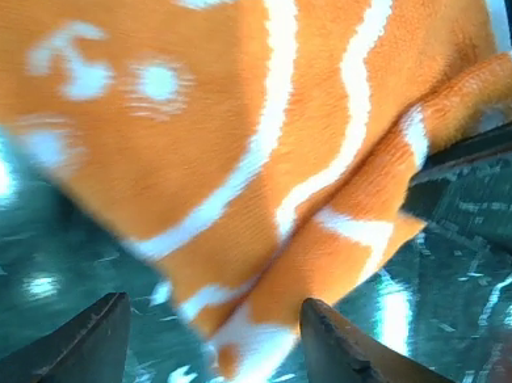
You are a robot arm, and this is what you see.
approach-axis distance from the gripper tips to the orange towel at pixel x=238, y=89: 1.5 inches
